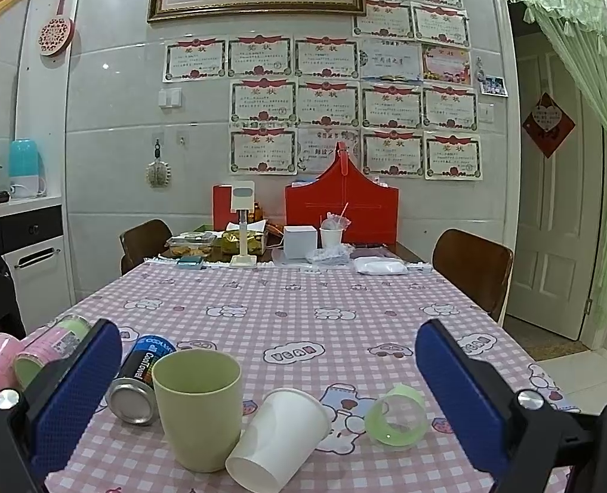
Prompt: At what distance from the camera does the spot at pixel <392, 200> appear? Give it in m.
Response: 1.32 metres

Prompt: Checking: how far is the spot at pixel <306, 63> from my camera right now? Give it in m.
Response: 1.40 metres

Prompt: distance camera the spot at pixel <511, 327>
Give it in m.
Response: 2.24 metres

Prompt: The spot at pixel <187, 367> and the spot at pixel <106, 216>: which is further from the camera?
Response: The spot at pixel <106, 216>

Prompt: checking depth order, the spot at pixel <156, 147> or the spot at pixel <76, 416> nearer the camera?
Response: The spot at pixel <76, 416>

Prompt: Give an estimate of the distance between the spot at pixel <511, 327> and the spot at pixel <392, 200>. Give it in m.
Response: 1.63 metres

